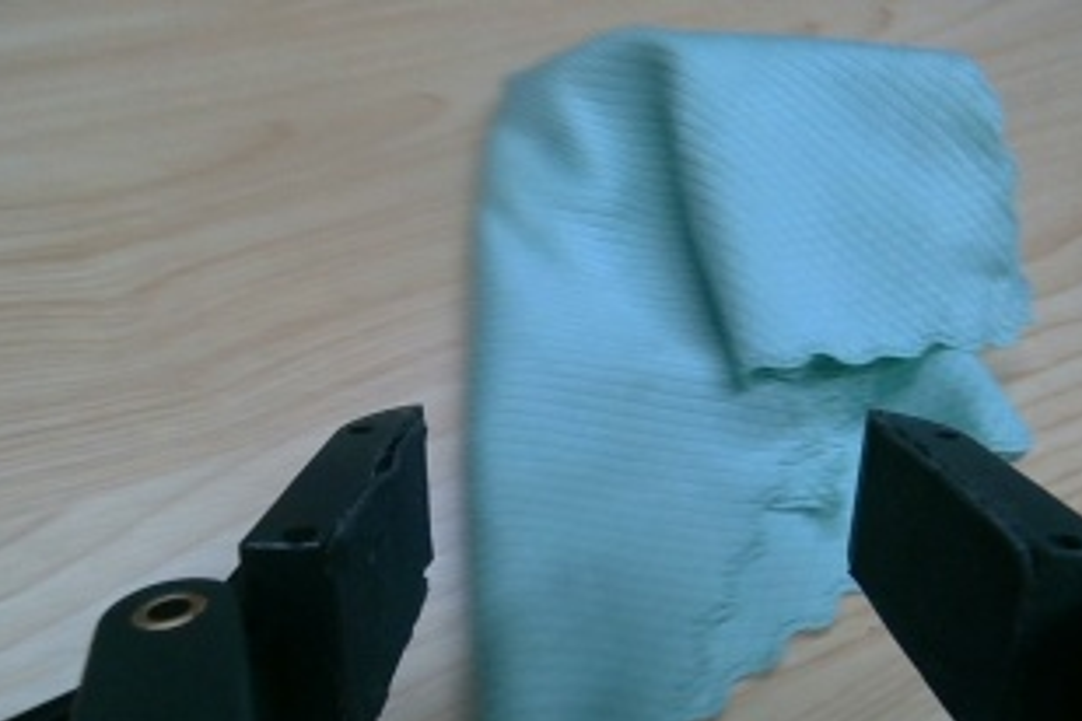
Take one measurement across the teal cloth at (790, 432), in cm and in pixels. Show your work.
Actual size ≈ 12.1 cm
Opposite edges: (470, 432), (1024, 432)
Size in the image = 1024 − 470 = 554 px
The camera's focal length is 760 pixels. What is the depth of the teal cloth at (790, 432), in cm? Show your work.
Depth = focal length × actual size ÷ size in the image = 760 × 12.1 ÷ 554 = 16.6 cm
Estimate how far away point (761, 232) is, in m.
0.168
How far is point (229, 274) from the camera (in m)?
0.171
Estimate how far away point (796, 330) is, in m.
0.163
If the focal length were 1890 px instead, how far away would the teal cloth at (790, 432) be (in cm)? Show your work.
Depth = focal length × actual size ÷ size in the image = 1890 × 12.1 ÷ 554 = 41.3 cm
